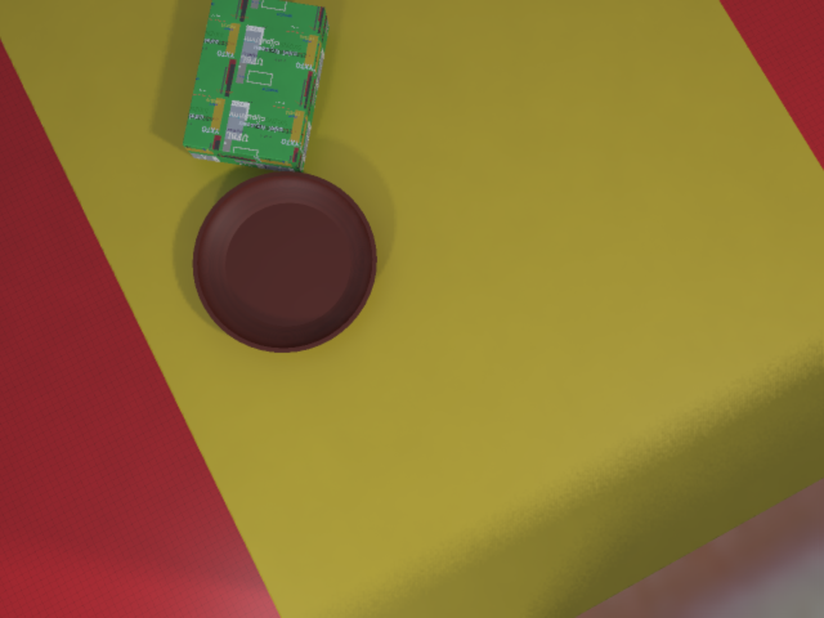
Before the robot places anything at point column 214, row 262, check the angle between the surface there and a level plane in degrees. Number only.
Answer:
32
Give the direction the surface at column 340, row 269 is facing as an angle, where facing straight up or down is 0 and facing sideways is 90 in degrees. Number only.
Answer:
0
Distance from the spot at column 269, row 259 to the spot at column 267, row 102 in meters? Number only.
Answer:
0.158
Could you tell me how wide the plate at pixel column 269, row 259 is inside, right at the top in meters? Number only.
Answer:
0.177
